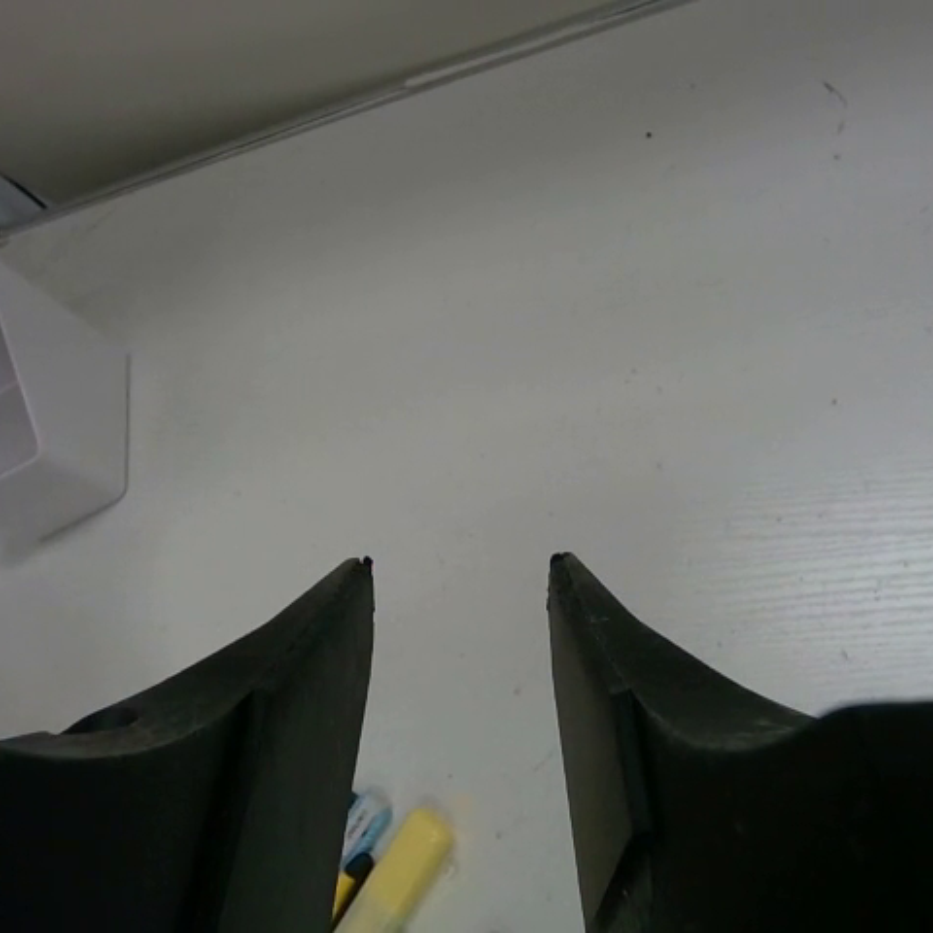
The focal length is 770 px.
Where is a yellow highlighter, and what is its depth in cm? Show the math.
Pixel: (416, 854)
Endpoints: (378, 865), (424, 894)
Span in pixels = √((424 - 378)² + (894 - 865)²) = 54 px
Real span ≈ 2.4 cm
Depth = focal length · real span / span in pixels = 770 · 2.4 / 54 = 34.2 cm
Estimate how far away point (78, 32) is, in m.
0.645
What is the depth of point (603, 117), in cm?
50.7
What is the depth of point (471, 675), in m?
0.381
